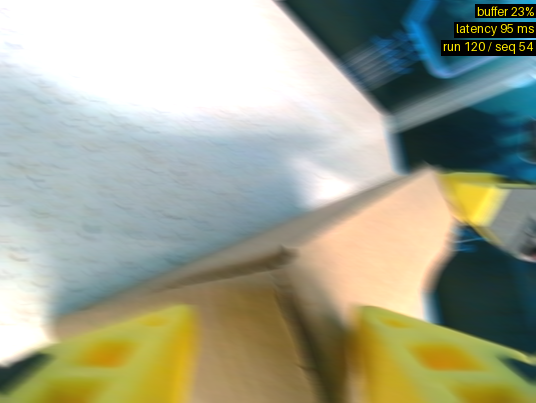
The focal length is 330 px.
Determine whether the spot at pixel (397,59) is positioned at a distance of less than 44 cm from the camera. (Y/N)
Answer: N
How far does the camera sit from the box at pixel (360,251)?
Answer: 13.4 cm
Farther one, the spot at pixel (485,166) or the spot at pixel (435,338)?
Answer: the spot at pixel (485,166)
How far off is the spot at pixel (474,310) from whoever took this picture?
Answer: 69.9 cm
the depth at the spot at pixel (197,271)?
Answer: 12.9 cm
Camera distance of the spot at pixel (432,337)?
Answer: 7.0 cm
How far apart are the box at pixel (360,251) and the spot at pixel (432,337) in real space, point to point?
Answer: 6.5 cm
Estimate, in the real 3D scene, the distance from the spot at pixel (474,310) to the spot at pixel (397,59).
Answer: 56.7 cm
